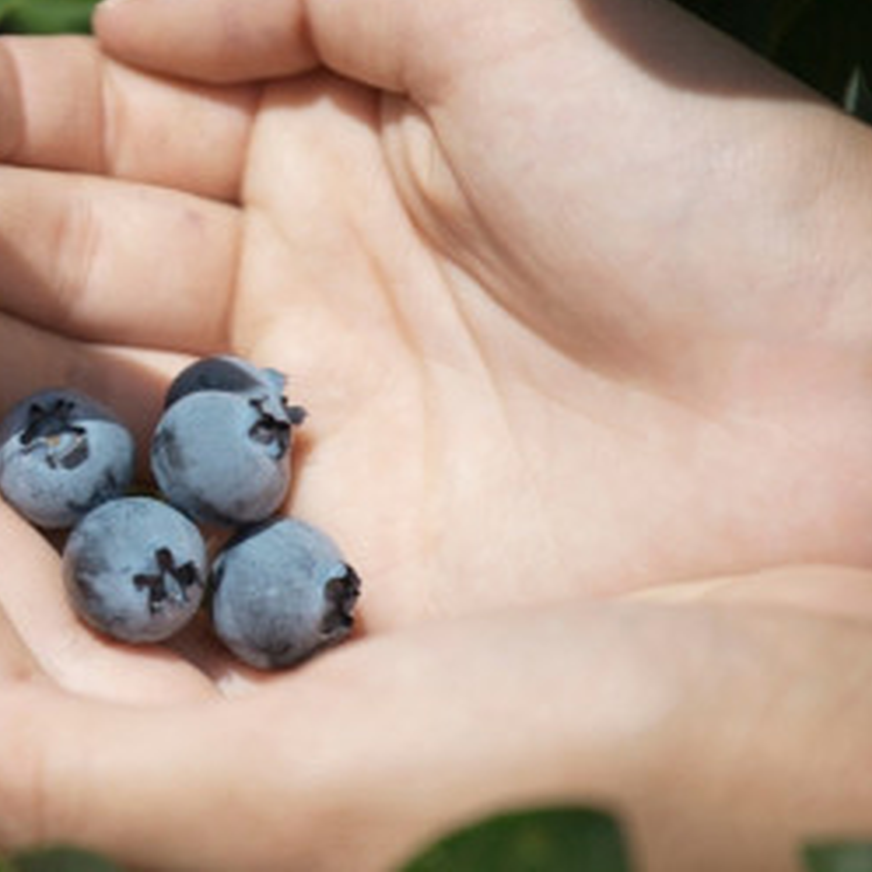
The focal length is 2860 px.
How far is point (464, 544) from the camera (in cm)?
34.1
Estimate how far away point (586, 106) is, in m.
0.338
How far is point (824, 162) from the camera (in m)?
0.335
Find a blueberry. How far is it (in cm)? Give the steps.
Position in the image: (281, 593)
Edge pixels: (239, 660), (320, 534)
Span in pixels = sqrt((320 - 239)^2 + (660 - 534)^2) = 150 px
Actual span: about 1.7 cm
Depth = focal length * actual span / span in pixels = 2860 * 1.7 / 150 = 32.4 cm
